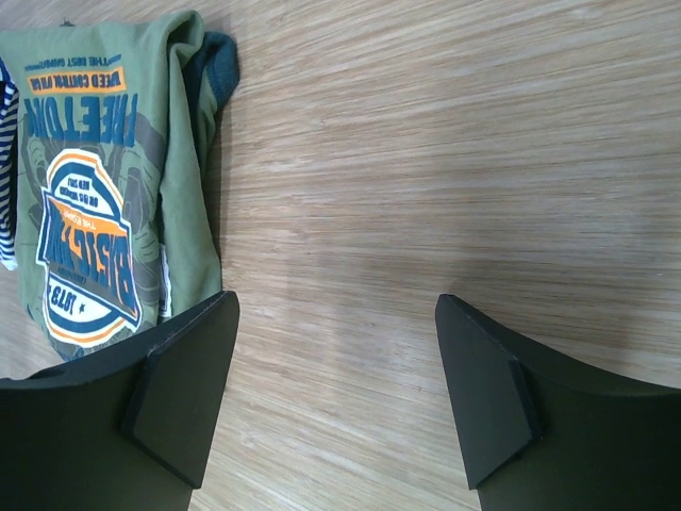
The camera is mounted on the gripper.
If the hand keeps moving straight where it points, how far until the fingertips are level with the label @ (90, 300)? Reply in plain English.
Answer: 0.064 m more.
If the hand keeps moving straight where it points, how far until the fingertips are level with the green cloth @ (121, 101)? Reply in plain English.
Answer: 0.124 m more.
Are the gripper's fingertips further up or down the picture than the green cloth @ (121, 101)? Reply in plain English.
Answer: The gripper's fingertips are further down in the picture.
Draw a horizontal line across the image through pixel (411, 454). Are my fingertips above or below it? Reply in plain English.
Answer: The fingertips appear above pixel (411, 454) in the image.
